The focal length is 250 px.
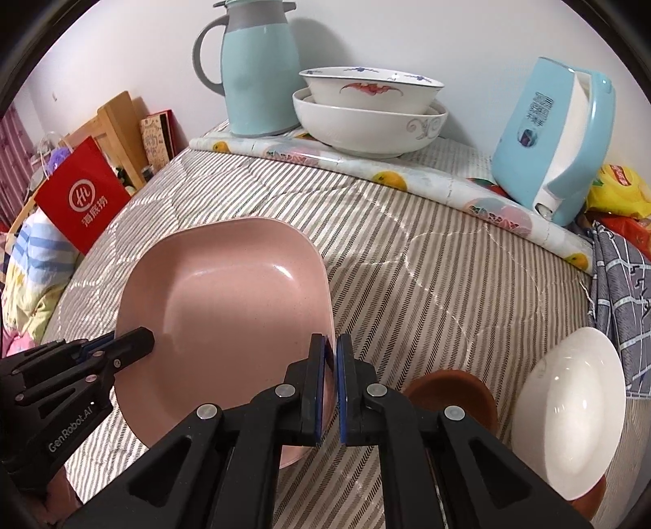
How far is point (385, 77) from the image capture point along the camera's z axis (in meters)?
0.285

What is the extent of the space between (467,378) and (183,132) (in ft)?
2.685

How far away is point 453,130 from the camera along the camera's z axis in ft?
1.067

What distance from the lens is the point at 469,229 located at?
0.741 ft

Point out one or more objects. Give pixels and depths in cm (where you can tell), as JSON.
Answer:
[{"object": "brown bowl", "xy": [452, 391], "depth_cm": 13.0}, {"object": "red paper bag", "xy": [81, 195]}, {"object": "pale blue jug", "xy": [261, 77], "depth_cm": 25.7}, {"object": "white plate", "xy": [569, 411]}, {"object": "pink square plate", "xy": [228, 309], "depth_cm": 15.7}, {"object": "blue kettle", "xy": [557, 138]}]

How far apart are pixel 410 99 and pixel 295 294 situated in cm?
22.4

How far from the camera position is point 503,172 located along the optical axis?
0.238m

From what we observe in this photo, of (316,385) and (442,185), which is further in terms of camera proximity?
(442,185)

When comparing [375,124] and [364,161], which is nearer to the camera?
[375,124]

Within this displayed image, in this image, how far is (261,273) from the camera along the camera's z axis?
16.6cm

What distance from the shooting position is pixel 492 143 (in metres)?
0.306

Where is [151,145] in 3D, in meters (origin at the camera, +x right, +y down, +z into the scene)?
(-0.551, -0.408, 0.545)

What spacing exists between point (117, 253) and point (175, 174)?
0.497ft

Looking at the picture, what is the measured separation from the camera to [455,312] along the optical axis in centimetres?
18.1

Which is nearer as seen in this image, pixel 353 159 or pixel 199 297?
pixel 199 297

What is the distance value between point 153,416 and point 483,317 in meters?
0.252

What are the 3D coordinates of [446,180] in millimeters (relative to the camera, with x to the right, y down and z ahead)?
(120, -100, 225)

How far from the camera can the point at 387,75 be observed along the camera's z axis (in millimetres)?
283
